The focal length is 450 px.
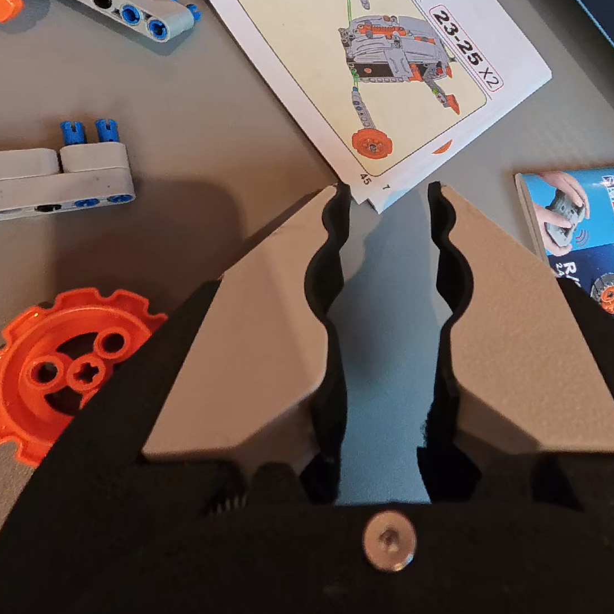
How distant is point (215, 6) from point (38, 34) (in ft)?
0.17

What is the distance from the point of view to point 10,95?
0.14 metres

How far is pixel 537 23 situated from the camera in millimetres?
187

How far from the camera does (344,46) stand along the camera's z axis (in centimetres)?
15.8

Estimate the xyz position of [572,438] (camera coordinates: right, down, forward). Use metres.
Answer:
(0.038, 0.018, 0.062)

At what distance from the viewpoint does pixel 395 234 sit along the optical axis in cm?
15.6

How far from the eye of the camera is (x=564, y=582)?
4.8 cm

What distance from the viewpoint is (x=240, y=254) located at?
0.470 ft

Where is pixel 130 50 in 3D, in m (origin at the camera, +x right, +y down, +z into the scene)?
(-0.054, -0.082, 0.143)

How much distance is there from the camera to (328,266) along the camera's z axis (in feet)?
0.34

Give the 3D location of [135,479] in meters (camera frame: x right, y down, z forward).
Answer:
(-0.021, 0.021, 0.071)

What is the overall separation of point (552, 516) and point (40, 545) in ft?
0.20

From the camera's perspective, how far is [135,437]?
0.248 feet

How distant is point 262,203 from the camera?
0.481 ft
